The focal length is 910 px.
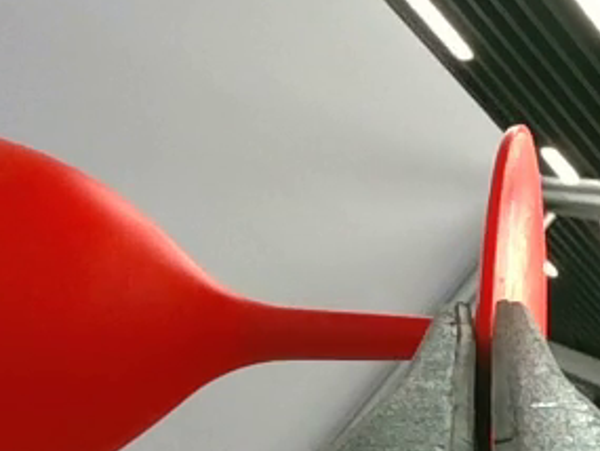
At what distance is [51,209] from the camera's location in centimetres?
15.2

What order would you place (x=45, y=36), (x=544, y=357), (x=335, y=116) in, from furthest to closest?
(x=335, y=116), (x=45, y=36), (x=544, y=357)

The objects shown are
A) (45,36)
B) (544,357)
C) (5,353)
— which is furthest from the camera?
(45,36)

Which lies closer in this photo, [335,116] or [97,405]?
[97,405]

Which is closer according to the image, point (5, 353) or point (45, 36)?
point (5, 353)

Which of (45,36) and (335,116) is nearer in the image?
(45,36)

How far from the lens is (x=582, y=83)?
292.0 centimetres

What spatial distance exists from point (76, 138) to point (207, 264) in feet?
0.532

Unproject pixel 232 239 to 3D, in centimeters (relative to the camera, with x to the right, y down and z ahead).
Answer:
(-5.9, 1.3, 90.6)

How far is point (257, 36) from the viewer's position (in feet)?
2.905

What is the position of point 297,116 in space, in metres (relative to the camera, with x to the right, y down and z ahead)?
(0.001, -0.106, 0.906)

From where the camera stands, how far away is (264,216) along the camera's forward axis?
90.9 cm

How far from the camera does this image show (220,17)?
0.875 m

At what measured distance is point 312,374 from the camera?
3.105ft

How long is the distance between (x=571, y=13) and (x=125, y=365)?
274.3 centimetres

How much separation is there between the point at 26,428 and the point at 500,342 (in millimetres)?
73

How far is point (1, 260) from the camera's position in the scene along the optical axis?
14.5cm

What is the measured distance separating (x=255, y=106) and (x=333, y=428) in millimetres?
339

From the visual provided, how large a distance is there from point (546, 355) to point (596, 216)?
0.816 meters

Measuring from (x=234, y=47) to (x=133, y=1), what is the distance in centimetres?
9.5

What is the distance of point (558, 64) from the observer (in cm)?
293.6

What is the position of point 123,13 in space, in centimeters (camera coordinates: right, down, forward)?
(-15.1, -18.8, 85.3)

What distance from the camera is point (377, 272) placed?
94.9 centimetres
